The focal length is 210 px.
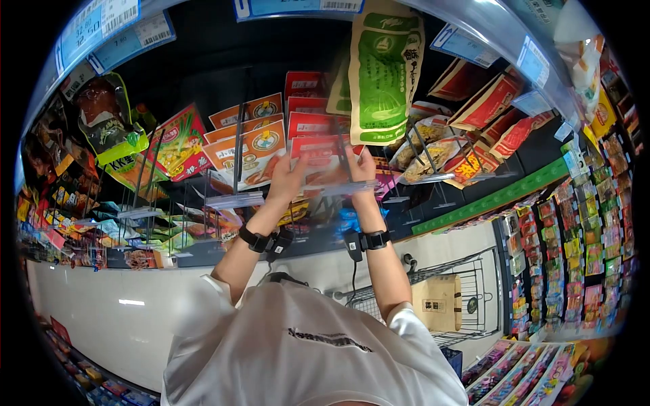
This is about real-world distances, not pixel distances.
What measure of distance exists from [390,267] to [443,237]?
5.547ft

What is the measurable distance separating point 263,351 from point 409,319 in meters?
0.278

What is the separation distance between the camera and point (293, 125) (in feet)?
1.292

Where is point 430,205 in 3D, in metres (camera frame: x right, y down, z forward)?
(0.512, 0.009, 0.979)

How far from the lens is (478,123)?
1.162 feet

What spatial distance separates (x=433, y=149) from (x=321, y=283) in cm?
119.7

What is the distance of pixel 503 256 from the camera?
6.010 ft

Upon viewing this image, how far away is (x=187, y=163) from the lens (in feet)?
1.403

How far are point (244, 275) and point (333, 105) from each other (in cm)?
35.5

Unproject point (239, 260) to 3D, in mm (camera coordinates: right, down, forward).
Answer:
(-168, 105, 349)

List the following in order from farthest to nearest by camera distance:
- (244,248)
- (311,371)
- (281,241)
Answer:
(281,241) > (244,248) > (311,371)

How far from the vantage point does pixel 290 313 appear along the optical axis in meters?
0.312

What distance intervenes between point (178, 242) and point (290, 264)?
796 mm

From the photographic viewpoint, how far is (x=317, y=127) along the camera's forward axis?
41.1cm

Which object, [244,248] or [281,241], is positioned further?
[281,241]

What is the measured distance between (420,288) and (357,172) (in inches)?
39.94

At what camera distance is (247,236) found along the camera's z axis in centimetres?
36.3

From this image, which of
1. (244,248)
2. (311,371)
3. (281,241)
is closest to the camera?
(311,371)

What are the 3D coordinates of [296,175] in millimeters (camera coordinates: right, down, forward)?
(-63, -51, 380)

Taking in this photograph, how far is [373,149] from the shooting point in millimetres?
727

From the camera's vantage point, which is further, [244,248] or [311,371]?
[244,248]

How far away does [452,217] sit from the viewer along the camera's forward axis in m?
0.776
